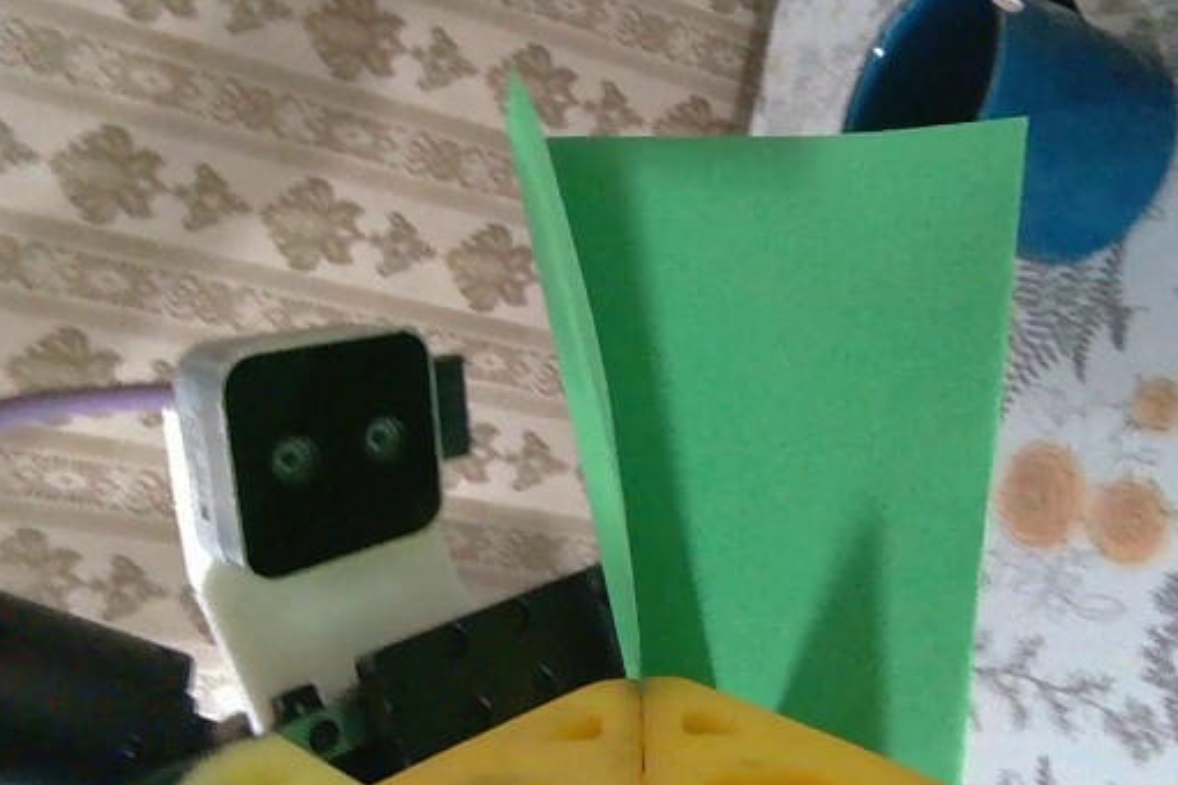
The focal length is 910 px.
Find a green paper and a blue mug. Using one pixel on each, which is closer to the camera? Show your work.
Green paper: pixel (809, 428), depth ≈ 12.3 cm
Blue mug: pixel (1017, 84), depth ≈ 27.6 cm
Comparison: 12.3 < 27.6
Closer to the camera: green paper
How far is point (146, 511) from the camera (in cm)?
62.1
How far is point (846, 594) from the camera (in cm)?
12.4
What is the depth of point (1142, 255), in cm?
31.4
